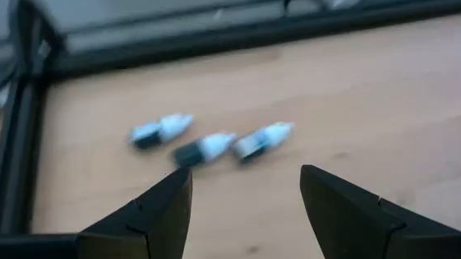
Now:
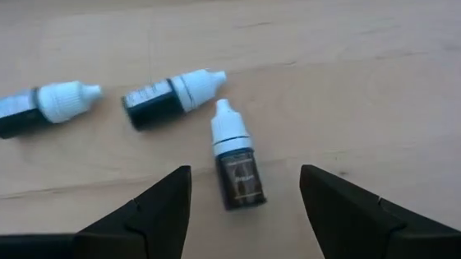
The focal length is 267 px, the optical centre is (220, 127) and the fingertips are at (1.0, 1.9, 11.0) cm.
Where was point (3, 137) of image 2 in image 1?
[142, 149]
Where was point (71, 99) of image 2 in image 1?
[176, 125]
